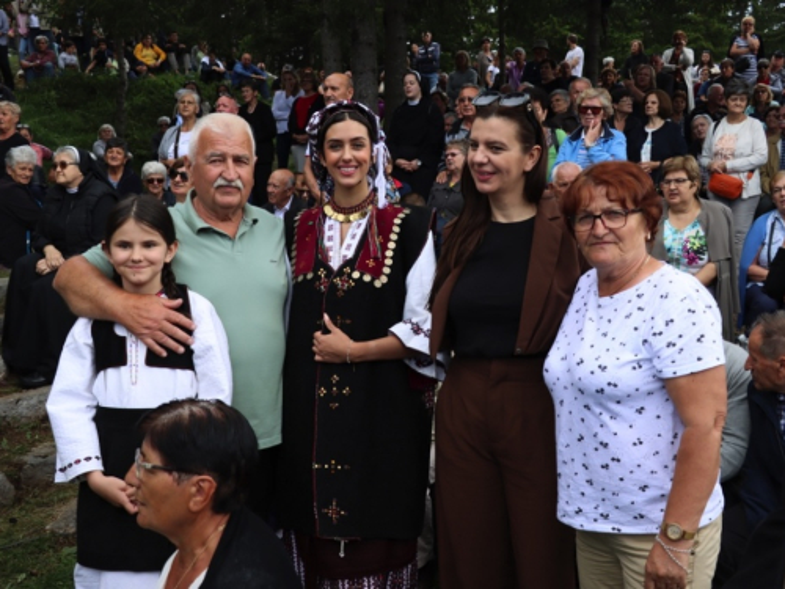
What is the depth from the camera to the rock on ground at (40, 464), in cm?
606.2
